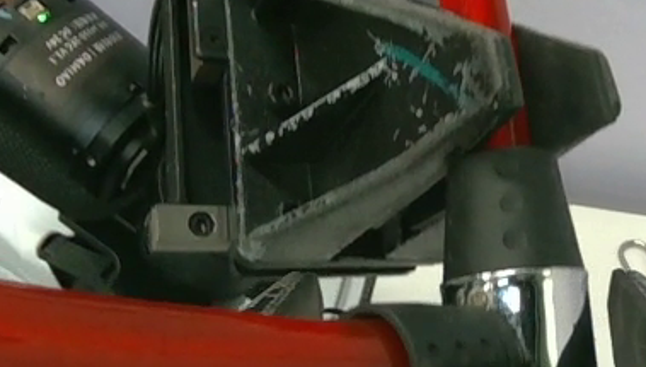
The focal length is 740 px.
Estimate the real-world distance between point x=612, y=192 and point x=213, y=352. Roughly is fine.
approx. 66 centimeters

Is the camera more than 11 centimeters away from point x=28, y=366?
no

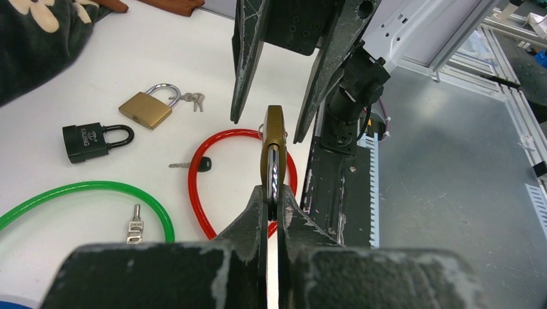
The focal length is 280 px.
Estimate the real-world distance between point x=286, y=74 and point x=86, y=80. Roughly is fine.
approx. 38 centimeters

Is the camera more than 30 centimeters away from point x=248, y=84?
no

